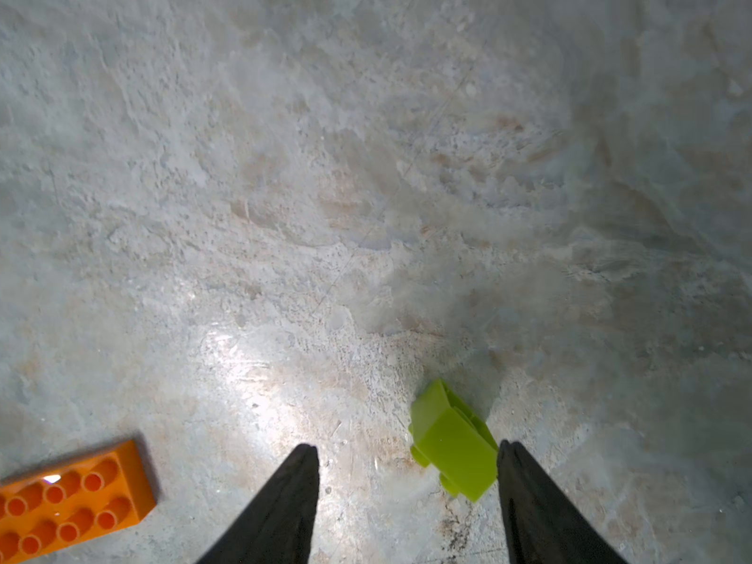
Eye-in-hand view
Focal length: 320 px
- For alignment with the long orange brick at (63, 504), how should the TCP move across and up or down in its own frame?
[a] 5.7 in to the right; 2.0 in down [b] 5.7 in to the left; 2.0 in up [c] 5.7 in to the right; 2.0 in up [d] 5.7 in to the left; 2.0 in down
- [d]
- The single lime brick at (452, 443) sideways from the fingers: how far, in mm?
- 18 mm to the right
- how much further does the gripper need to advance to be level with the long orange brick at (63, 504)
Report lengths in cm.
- 1.7 cm
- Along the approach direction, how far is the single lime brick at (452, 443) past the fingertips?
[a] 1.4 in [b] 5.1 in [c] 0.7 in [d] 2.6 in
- [c]
